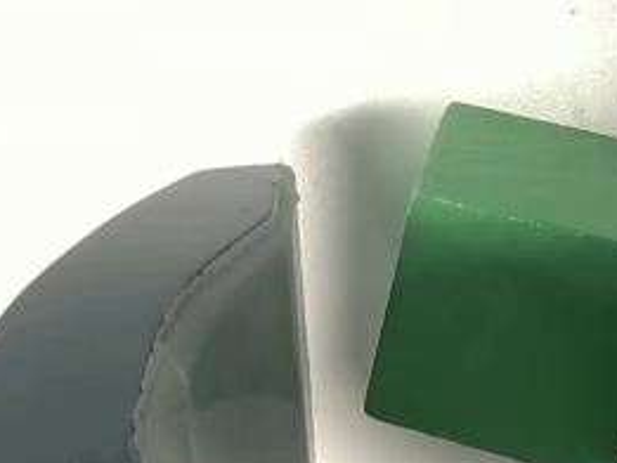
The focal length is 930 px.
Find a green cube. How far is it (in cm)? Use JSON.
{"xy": [551, 244], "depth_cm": 12.4}
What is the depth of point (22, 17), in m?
0.173
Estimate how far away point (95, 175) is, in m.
0.186
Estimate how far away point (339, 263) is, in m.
0.179
